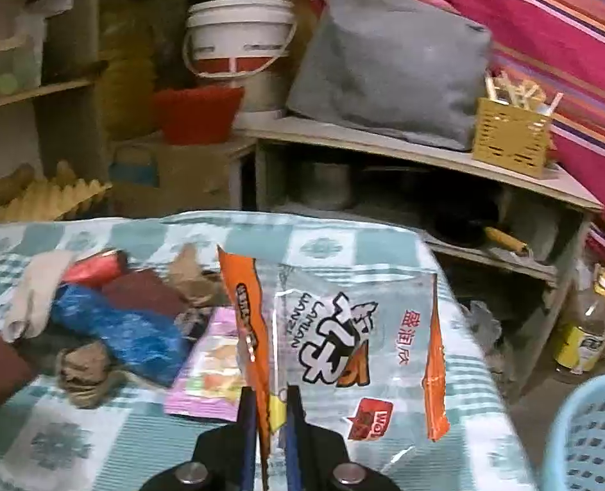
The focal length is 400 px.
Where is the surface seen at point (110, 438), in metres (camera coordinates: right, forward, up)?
(-0.130, 0.222, -0.130)

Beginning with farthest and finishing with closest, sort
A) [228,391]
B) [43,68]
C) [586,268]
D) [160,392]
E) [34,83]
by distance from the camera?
[586,268]
[43,68]
[34,83]
[160,392]
[228,391]

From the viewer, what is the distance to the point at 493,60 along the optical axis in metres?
0.898

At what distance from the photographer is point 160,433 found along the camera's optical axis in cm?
23.2

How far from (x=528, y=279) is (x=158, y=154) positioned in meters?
0.958

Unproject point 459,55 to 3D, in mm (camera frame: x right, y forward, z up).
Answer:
(333, 718, 406)

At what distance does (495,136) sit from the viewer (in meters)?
0.715

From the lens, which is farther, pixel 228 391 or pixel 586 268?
pixel 586 268

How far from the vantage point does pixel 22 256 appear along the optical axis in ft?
1.461

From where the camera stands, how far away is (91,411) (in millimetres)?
241

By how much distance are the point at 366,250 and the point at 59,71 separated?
83.9cm

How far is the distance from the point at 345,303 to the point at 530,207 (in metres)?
0.847

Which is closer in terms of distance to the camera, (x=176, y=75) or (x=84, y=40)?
(x=84, y=40)

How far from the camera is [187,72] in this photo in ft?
3.435

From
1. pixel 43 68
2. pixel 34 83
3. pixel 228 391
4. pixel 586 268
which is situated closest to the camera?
pixel 228 391

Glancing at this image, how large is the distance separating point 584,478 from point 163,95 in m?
1.018

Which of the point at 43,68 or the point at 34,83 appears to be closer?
the point at 34,83

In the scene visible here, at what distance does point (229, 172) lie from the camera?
77.3 cm

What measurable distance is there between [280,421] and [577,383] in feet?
4.001

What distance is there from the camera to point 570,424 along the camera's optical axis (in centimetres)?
21.8

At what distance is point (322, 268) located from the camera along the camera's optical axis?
17.57 inches

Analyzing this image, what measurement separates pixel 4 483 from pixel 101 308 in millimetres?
156

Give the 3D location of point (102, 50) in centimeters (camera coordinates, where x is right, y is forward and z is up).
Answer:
(-45.2, 76.4, 47.8)
